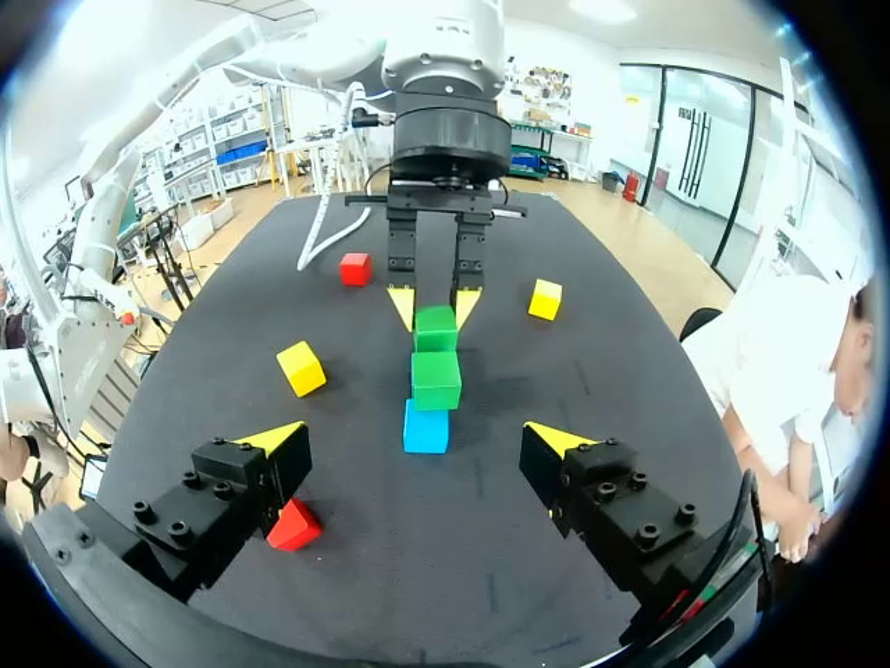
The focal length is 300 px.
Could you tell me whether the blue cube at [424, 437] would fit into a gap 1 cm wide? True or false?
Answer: False.
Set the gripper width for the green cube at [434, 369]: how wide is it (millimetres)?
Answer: 30 mm.
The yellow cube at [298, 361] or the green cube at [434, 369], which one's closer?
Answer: The green cube.
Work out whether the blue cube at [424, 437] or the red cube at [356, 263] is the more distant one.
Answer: The red cube.
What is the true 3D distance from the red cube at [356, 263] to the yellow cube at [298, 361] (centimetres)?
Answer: 15 cm.
